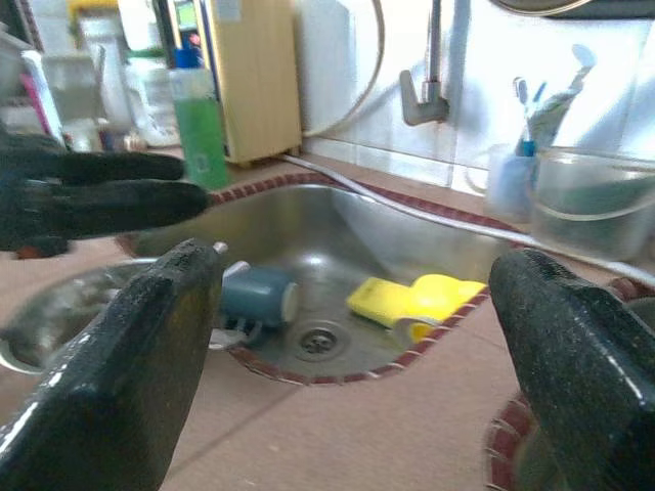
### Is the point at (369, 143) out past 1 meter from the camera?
No.

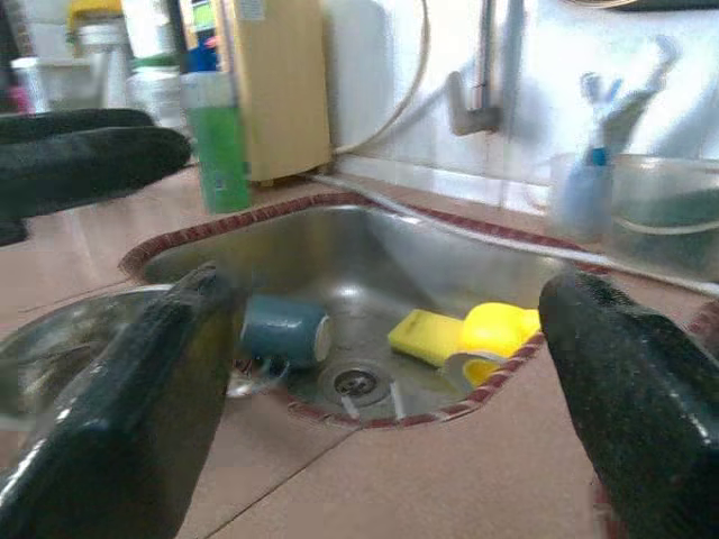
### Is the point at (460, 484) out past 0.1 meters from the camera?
Yes.

